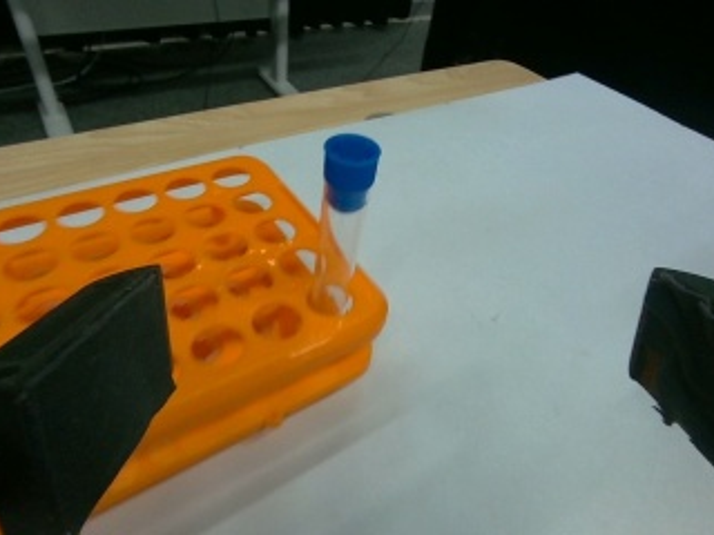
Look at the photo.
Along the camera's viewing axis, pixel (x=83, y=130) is 57.6 inches out.
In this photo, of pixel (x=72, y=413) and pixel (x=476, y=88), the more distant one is pixel (x=476, y=88).
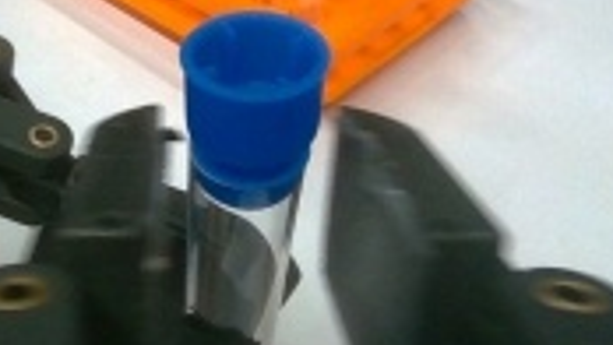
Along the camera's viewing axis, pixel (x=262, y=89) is 2.6 inches out.
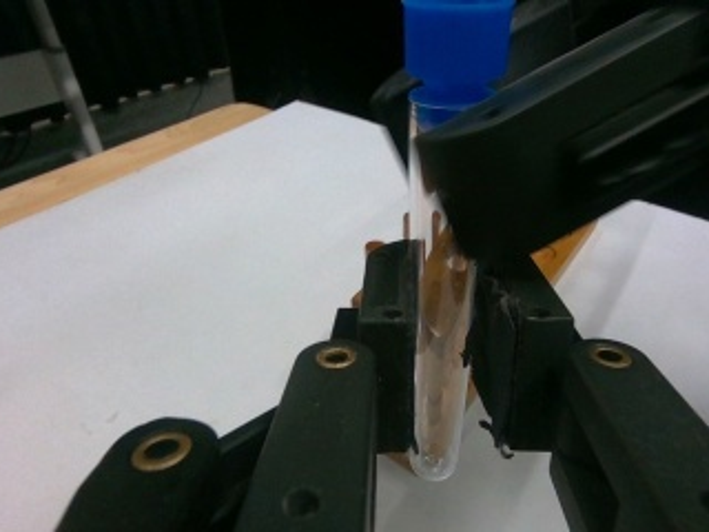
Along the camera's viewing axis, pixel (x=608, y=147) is 2.6 inches out.
